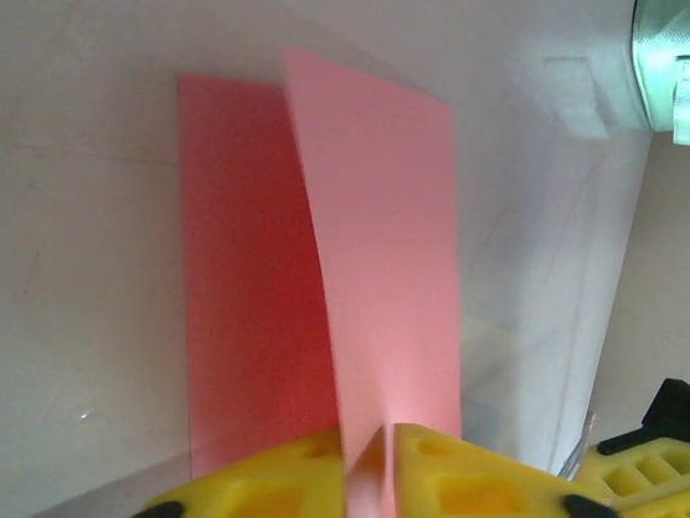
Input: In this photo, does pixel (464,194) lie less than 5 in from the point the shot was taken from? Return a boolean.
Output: false
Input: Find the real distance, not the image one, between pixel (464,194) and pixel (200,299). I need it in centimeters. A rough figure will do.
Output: approx. 11 cm
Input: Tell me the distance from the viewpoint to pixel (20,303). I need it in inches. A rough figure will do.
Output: approx. 3 in
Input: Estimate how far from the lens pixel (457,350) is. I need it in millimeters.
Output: approx. 196 mm
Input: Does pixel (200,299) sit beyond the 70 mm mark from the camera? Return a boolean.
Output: true
